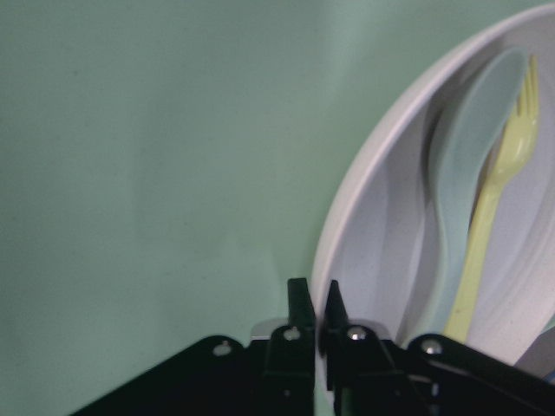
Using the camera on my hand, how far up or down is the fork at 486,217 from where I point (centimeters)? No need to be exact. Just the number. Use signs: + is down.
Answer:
-2
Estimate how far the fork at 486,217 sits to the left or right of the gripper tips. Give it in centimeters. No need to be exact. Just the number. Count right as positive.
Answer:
9
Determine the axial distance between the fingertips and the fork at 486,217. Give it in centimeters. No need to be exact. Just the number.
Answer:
7
